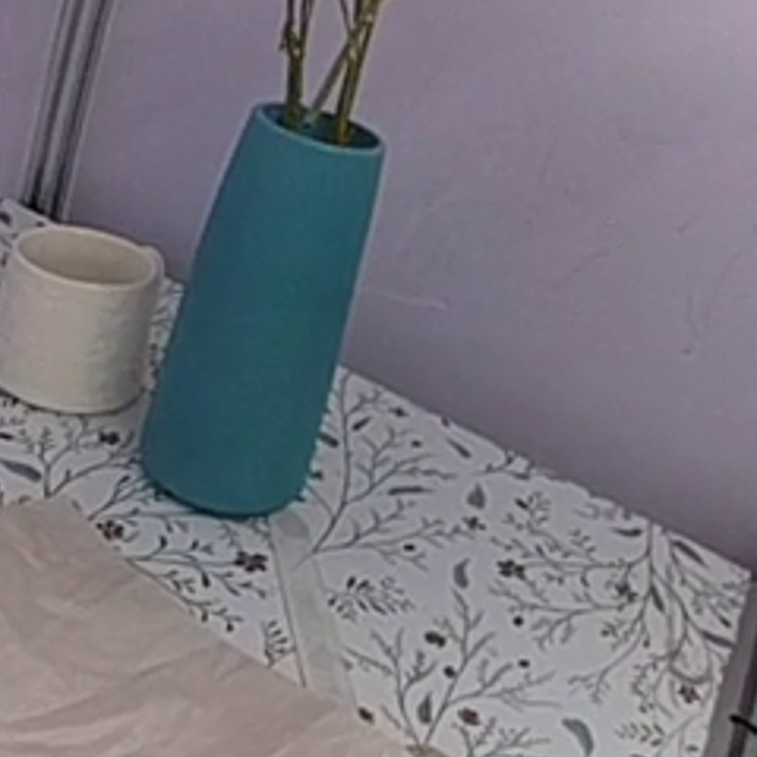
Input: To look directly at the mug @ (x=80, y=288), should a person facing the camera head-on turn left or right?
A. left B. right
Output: B. right
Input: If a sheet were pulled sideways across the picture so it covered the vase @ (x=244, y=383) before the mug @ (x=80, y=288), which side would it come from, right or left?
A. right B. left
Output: A. right
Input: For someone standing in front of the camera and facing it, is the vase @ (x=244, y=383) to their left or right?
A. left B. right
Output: B. right
